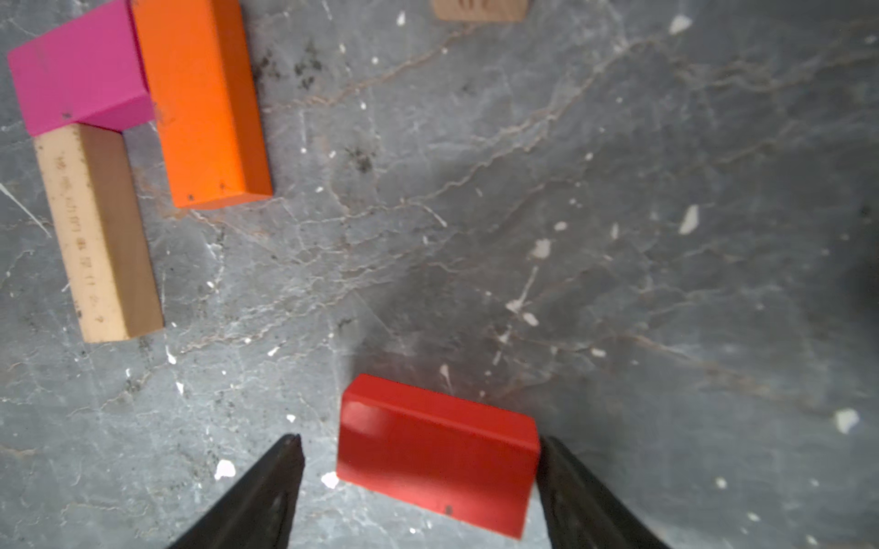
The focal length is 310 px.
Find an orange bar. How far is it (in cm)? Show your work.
Pixel: (190, 33)
Edge pixels: (155, 107), (254, 88)
Apparent size = √((254 − 155)² + (107 − 88)²) = 101 px
Actual size ≈ 3.1 cm
Distance = focal length × actual size / apparent size = 310 × 3.1 / 101 = 9.5 cm
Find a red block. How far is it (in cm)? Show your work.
Pixel: (447, 452)
Edge pixels: (340, 428), (533, 480)
Apparent size = √((533 − 340)² + (480 − 428)²) = 200 px
Actual size ≈ 5.9 cm
Distance = focal length × actual size / apparent size = 310 × 5.9 / 200 = 9.1 cm
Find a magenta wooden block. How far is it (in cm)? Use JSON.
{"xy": [78, 69], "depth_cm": 10.3}
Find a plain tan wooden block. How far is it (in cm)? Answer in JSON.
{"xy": [80, 153], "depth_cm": 10.9}
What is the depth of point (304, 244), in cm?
10.9
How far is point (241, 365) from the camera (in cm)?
12.4
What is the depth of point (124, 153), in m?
0.12
